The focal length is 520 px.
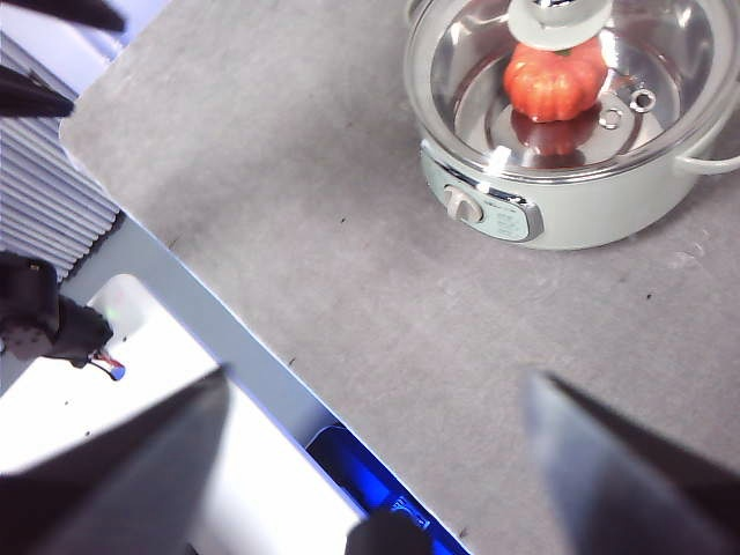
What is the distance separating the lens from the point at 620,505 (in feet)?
0.29

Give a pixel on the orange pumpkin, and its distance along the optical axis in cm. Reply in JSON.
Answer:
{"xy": [554, 81], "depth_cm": 42.6}

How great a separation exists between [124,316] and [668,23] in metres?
0.60

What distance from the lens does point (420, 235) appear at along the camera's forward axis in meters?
0.53

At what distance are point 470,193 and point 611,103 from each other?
7.24 inches

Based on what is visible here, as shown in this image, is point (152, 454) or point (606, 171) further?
point (606, 171)

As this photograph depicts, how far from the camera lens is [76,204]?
1.61 metres

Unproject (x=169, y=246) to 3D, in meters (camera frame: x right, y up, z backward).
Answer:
(-0.244, 0.034, -0.609)

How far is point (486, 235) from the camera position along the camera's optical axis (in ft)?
1.49

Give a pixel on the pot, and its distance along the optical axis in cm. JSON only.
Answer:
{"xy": [554, 190], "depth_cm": 36.5}

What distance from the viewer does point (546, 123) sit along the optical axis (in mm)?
472

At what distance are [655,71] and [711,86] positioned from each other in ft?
0.35

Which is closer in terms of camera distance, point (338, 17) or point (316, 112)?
point (316, 112)

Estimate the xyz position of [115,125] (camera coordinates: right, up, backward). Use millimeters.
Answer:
(-360, 205, -715)

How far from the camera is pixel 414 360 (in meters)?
0.48

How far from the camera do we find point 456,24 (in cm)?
46.1

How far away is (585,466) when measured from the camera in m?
0.10

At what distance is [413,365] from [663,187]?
248 mm
